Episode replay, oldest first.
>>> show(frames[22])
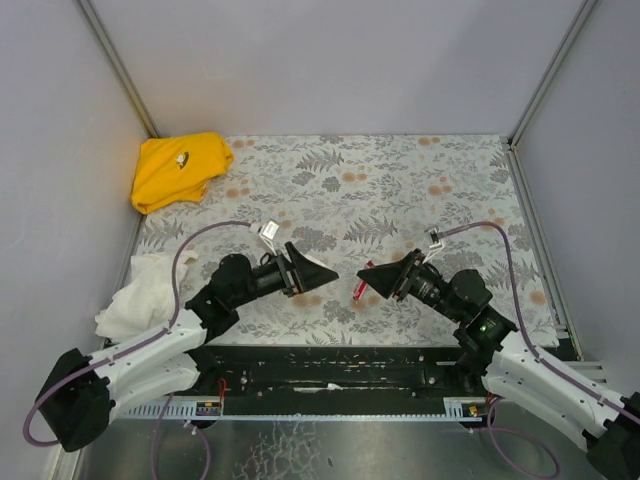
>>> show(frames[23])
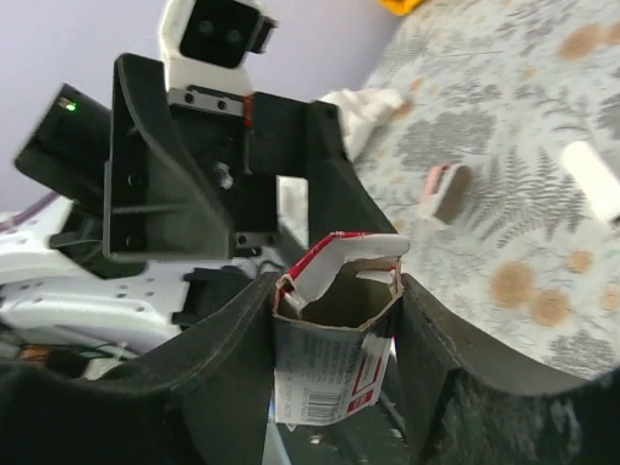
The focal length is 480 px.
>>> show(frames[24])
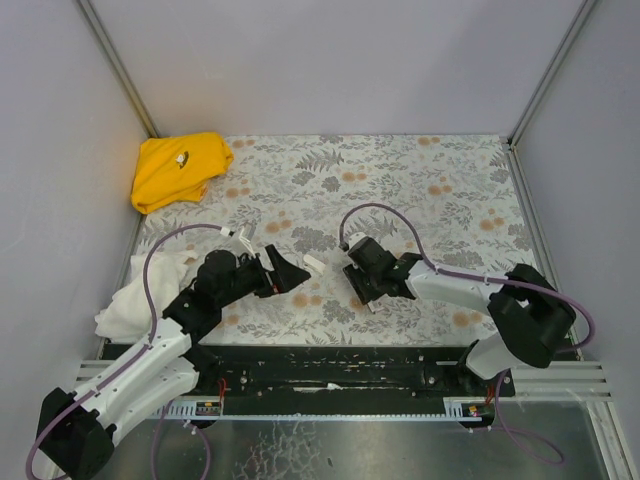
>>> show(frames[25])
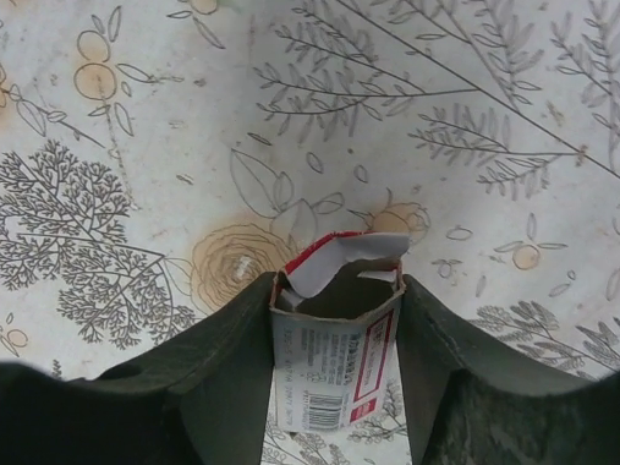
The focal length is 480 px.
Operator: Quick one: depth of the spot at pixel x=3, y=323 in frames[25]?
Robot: About 18.2 cm.
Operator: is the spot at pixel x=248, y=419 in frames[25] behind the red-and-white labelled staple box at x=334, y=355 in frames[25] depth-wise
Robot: no
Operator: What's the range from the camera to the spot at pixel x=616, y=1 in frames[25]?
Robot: The spot at pixel x=616, y=1 in frames[25] sits about 13.2 cm away.
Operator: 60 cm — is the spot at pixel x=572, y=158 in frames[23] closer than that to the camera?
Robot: yes
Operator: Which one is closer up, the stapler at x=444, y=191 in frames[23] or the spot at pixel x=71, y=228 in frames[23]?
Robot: The spot at pixel x=71, y=228 in frames[23] sits closer.
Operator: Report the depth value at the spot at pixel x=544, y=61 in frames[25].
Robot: Somewhere near 13.9 cm.
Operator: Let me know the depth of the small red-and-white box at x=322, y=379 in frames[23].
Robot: It's about 13.4 cm away.
